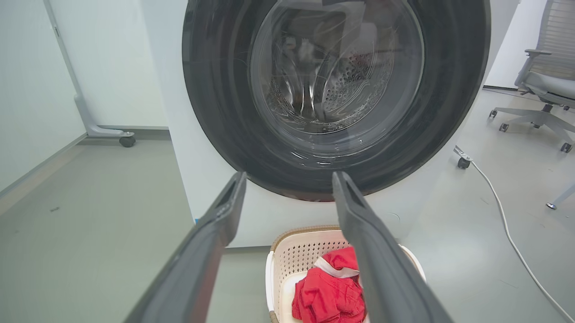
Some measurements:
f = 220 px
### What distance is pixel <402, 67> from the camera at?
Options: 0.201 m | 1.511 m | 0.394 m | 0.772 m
0.394 m

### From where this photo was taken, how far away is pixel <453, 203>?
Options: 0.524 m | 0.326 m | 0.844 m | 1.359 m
0.844 m

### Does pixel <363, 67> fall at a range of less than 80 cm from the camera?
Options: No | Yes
Yes

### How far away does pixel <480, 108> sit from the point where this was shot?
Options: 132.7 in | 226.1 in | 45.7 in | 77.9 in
77.9 in

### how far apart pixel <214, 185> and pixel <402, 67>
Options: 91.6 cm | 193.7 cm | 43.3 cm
43.3 cm

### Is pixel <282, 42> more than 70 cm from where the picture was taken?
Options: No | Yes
No

